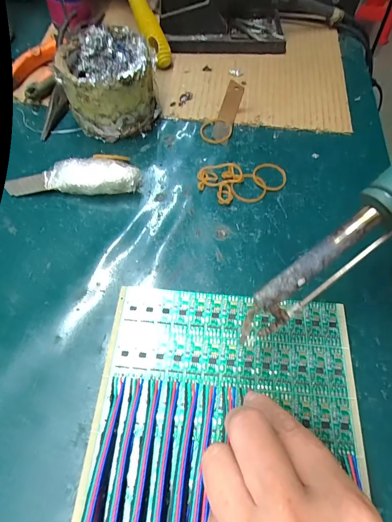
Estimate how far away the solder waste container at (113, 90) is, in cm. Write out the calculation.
Opposite edges: (106, 25), (106, 142)
Actual size ≈ 11.0 cm
Size in pixels = 142 - 25 = 117 px
Focal length ≈ 320 px
Depth = focal length · actual size / size in pixels = 320 · 11.0 / 117 = 30.1 cm
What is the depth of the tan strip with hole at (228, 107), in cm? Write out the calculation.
Opposite edges: (236, 82), (218, 140)
Actual size ≈ 6.4 cm
Size in pixels = √((236 - 218)² + (140 - 82)²) = 61 px
Depth = focal length · actual size / size in pixels = 320 · 6.4 / 61 = 33.6 cm
